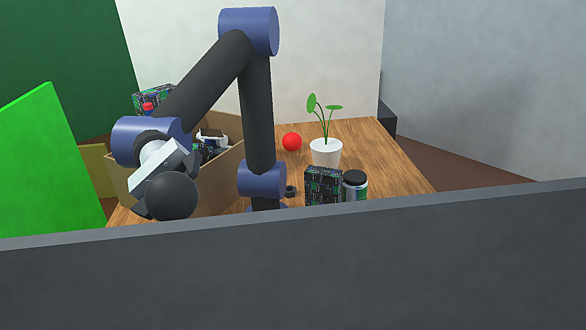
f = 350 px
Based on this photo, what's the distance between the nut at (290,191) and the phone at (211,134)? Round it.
31 cm
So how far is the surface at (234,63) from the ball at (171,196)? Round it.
35 cm
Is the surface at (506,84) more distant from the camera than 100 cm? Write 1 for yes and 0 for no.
1
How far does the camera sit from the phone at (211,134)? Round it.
112 cm
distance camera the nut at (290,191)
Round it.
105 cm
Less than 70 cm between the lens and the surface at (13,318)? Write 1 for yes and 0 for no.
1
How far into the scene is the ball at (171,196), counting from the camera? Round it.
42 cm
